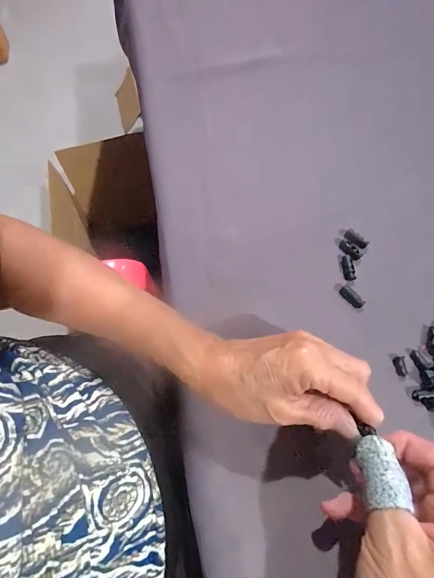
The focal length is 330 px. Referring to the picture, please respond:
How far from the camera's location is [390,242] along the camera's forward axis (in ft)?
2.081

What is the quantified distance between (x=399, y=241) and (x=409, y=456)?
1.684 feet

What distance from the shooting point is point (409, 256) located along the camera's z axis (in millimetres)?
637

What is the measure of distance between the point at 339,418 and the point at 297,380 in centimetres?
4.3

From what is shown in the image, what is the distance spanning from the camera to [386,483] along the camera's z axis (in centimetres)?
19.1

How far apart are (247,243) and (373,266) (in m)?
0.261

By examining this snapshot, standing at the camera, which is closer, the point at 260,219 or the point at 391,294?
the point at 260,219

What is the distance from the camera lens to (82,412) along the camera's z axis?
26.9 cm

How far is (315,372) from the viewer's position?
21.4cm

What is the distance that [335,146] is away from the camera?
20.91 inches

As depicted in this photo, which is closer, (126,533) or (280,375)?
(280,375)

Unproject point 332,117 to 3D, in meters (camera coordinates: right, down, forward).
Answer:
(0.173, -0.258, 0.500)

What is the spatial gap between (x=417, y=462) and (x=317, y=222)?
17.99 inches

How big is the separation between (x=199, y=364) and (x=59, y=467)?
0.384ft

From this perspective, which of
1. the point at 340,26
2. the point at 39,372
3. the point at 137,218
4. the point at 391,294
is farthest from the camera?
the point at 137,218

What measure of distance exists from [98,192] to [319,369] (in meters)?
0.764

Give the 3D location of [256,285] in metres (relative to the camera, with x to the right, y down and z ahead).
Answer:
(0.079, -0.006, 0.657)

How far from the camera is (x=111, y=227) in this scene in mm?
892

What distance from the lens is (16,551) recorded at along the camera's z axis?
18.4 cm

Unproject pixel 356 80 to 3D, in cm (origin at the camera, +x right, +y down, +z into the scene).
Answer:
(20.2, -30.4, 48.4)

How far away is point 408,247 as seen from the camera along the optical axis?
2.073 feet

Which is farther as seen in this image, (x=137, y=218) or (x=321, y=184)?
(x=137, y=218)

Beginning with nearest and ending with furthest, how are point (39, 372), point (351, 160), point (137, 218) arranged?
1. point (39, 372)
2. point (351, 160)
3. point (137, 218)
